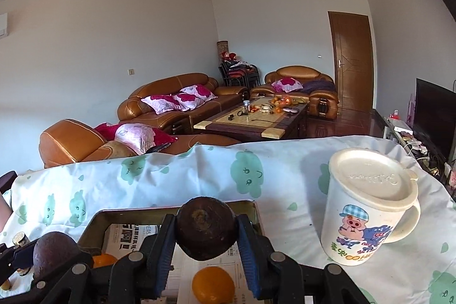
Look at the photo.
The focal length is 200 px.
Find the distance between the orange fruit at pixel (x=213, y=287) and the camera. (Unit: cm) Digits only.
13.7
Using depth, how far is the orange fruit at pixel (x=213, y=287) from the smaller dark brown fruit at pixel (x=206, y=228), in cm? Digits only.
7.1
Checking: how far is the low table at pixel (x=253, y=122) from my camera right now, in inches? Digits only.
60.8
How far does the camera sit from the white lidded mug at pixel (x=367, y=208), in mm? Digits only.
106
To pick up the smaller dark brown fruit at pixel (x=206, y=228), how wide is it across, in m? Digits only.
0.038
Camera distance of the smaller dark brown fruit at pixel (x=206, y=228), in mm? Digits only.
105
